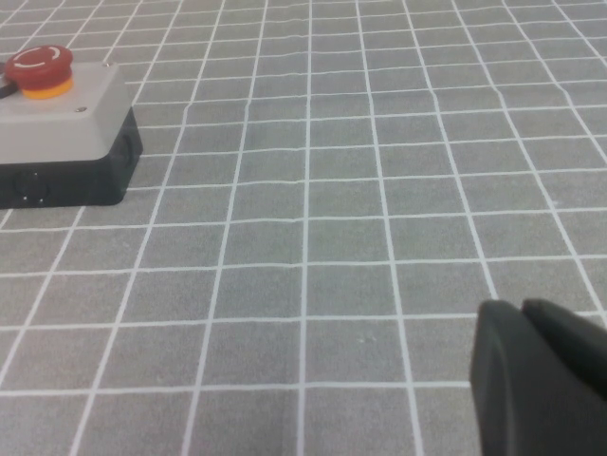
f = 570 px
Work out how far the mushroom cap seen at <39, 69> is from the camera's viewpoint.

Approximately 32.5 centimeters

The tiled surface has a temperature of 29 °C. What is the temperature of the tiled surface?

29 °C.

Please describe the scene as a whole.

A surface of grey tiles separated by pale lines fills most of the view. A box with a light grey top, a black base and a round red button above an orange-yellow collar stands at the upper left. A dark, out-of-focus shape, likely part of the gripper, enters at the lower right.

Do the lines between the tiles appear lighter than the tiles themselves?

Yes, the lines are lighter than the tiles.

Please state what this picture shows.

The picture shows a grey tiled surface with a red push button mounted on a grey and black box at the upper left and a dark, blurred object at the lower right.

